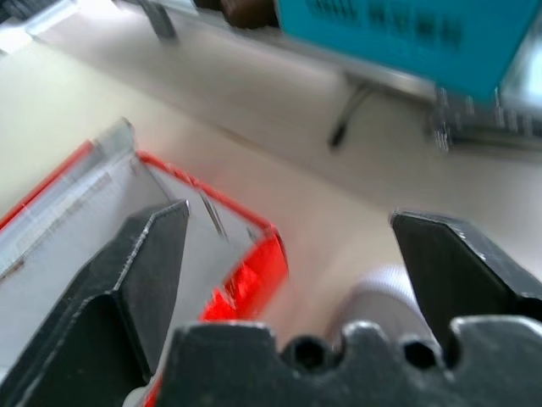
Input: In three-dimensional space, how far apart are the spot at (328, 351) and the spot at (484, 248)? Tell me briefly.
Output: Looks like 38 mm.
Input: Find the depth of the spot at (112, 329). Tell me briefly.
Output: Approximately 59 mm.
Input: How much is the distance from the spot at (112, 329) to the spot at (133, 273)? Tell me briefly.
Output: Close to 10 mm.
Input: I want to know how far the spot at (328, 351) is from the camera. Tell me briefly.
Output: It's roughly 58 mm from the lens.
Input: Camera-to-spot at (128, 266) range? Tell me briefly.
Output: Maybe 61 mm.
Input: What is the distance between the camera and the spot at (484, 248)? Tell me briefly.
Output: Approximately 67 mm.
